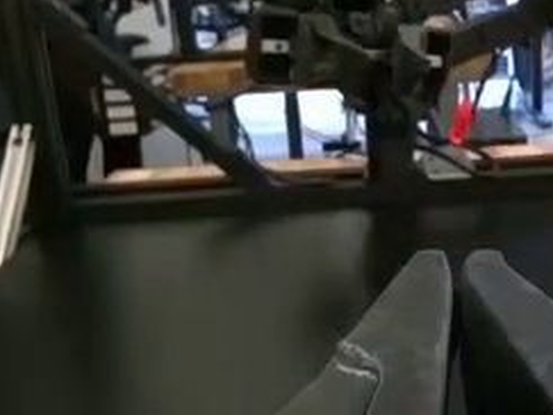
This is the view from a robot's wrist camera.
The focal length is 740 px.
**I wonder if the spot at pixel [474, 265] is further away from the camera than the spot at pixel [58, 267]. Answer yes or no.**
no

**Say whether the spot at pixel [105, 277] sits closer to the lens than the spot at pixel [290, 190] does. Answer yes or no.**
yes

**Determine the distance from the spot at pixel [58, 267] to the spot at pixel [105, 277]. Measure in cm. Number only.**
5.9

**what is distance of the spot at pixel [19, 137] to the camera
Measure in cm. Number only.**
77.1

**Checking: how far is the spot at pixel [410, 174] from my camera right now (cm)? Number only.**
77.0

